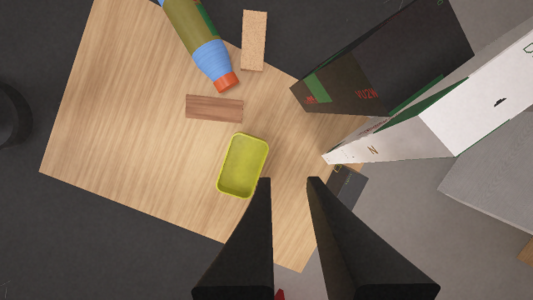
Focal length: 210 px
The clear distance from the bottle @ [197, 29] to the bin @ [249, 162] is 5.5cm.
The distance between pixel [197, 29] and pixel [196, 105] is 9.1cm.
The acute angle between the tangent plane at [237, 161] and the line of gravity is 90 deg.
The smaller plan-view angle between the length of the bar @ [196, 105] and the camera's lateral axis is 6 deg.
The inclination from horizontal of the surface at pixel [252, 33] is 0 deg.
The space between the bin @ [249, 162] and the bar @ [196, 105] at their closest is 1.1cm.
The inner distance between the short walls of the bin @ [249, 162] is 8.3cm.
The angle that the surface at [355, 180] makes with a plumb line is 90 deg.
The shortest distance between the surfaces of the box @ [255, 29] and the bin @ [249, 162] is 8.1cm.
